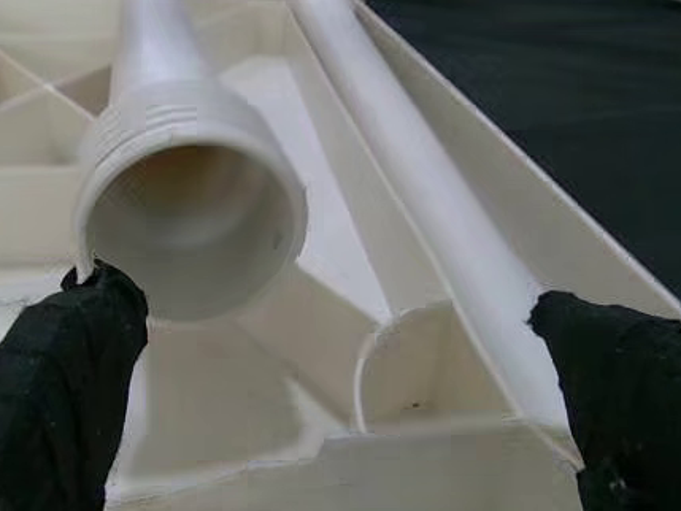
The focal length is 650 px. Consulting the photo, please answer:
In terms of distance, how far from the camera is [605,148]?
0.310 metres

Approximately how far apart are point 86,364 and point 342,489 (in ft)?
0.209

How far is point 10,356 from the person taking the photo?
0.069m

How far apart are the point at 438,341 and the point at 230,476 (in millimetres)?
63

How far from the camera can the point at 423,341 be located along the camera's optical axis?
0.510 feet

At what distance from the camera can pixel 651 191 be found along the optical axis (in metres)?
0.275

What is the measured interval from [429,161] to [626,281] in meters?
0.078

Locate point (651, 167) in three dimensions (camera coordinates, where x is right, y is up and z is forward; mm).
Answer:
(139, 40, 296)

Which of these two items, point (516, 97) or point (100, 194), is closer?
point (100, 194)

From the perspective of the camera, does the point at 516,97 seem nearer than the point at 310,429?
No

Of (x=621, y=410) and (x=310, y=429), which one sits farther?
(x=310, y=429)

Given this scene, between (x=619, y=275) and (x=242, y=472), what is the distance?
0.118 metres

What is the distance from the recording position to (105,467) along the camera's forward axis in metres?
0.083

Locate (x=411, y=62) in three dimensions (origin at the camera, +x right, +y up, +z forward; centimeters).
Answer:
(3.6, 9.8, 32.7)

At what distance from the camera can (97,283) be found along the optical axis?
3.69 inches

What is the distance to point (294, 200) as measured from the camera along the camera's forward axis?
0.123 metres

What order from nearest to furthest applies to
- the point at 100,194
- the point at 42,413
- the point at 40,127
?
the point at 42,413
the point at 100,194
the point at 40,127

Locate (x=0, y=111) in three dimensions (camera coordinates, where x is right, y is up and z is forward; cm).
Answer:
(-12.1, 5.1, 22.3)

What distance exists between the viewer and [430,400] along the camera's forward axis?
0.533ft

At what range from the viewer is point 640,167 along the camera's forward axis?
0.969ft

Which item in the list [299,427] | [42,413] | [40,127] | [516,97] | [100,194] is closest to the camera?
[42,413]

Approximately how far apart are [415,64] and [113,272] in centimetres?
25.6
